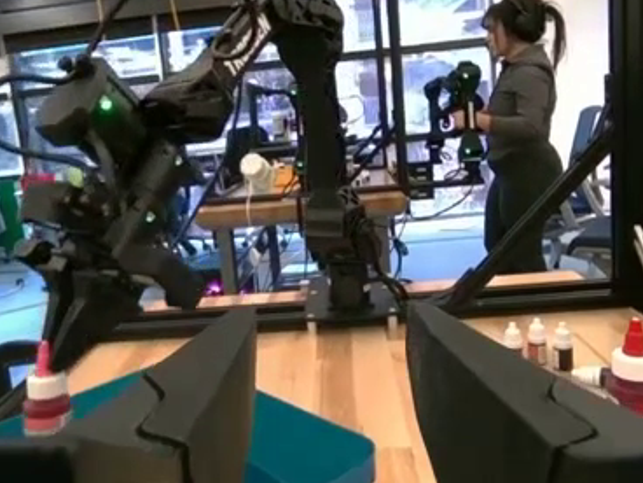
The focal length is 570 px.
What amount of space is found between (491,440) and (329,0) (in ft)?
2.158

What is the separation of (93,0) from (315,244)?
14.578 feet

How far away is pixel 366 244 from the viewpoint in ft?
2.473

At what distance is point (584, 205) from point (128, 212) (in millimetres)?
2963

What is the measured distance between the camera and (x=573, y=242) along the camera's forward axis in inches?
102.99

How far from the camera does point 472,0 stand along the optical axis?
4246 millimetres

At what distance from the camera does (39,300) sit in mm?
3936

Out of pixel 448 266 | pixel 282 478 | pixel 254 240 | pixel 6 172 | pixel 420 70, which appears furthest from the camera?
pixel 6 172

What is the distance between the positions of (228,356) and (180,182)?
16.74 inches

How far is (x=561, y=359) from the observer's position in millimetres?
596

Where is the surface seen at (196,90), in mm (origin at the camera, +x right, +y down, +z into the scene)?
(-110, -133, 491)

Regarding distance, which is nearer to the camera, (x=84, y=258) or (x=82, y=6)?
(x=84, y=258)

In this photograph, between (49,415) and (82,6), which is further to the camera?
(82,6)

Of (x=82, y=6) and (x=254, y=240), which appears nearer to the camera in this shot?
(x=254, y=240)

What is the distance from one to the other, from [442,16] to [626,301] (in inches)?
155.48

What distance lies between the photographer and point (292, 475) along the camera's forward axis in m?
0.431

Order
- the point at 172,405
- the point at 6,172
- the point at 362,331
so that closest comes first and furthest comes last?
the point at 172,405, the point at 362,331, the point at 6,172

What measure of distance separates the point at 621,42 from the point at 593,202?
2375 mm

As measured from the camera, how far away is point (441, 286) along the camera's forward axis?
89.1cm

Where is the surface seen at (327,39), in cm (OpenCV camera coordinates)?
(0.6, -23.7, 66.3)

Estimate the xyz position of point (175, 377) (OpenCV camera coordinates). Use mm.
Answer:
(-19, 18, 74)

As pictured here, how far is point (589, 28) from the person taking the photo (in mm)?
3652

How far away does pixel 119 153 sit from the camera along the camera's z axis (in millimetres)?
447
